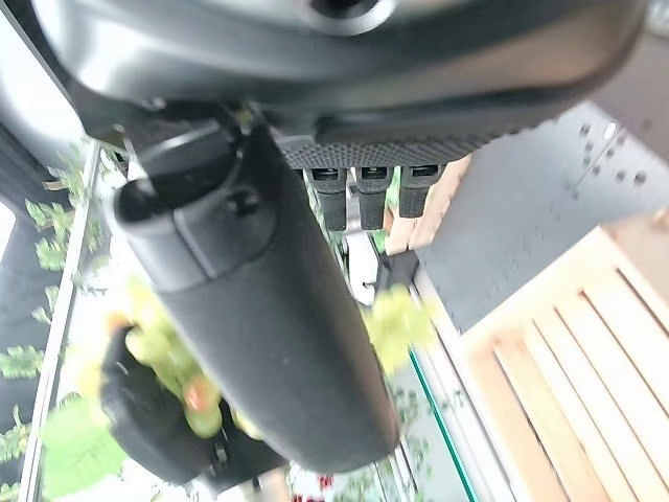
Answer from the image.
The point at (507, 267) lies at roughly 57.8 centimetres from the camera.
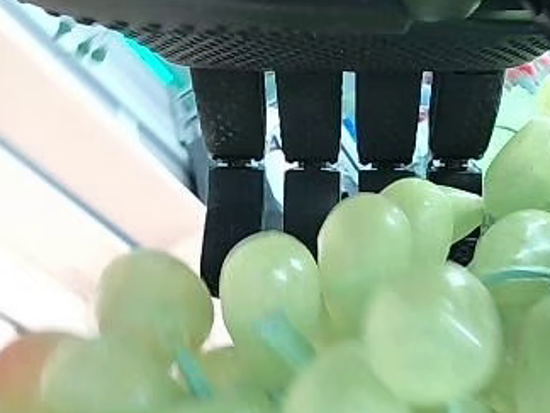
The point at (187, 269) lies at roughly 9.2 centimetres from the camera.
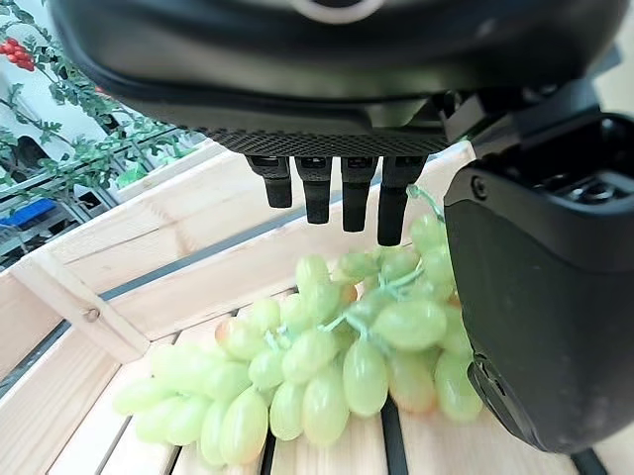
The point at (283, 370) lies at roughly 15.6 centimetres from the camera.
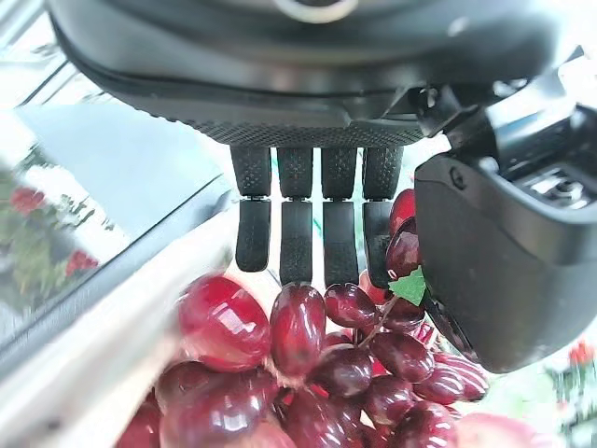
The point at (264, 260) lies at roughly 13.1 centimetres from the camera.
